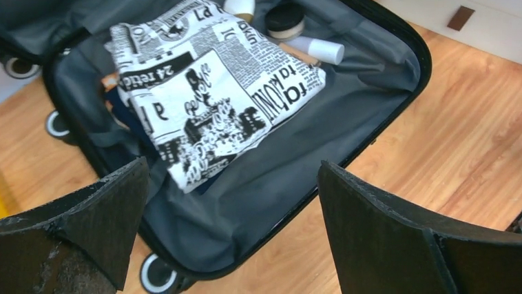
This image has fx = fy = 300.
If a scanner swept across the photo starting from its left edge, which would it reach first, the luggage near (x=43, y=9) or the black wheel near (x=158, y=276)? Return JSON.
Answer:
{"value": "the luggage"}
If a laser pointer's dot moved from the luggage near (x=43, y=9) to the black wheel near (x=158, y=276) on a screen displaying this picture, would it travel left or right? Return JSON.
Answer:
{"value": "right"}
